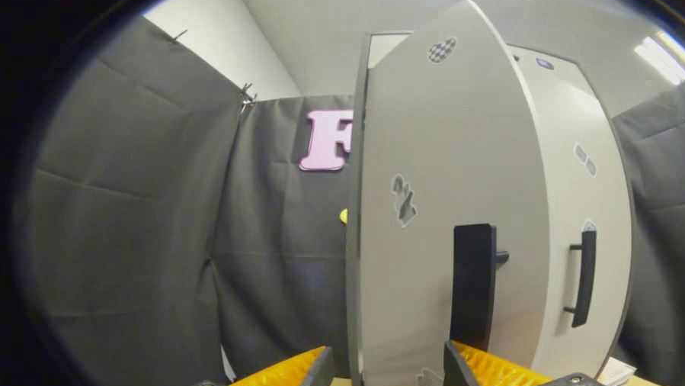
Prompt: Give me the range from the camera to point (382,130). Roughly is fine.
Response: Somewhere near 0.34 metres.

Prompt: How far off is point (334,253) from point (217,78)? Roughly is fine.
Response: Roughly 1.05 metres.

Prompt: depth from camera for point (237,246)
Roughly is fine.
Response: Maybe 0.84 metres.

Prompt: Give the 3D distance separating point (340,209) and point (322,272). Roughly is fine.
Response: That's roughly 0.26 metres.

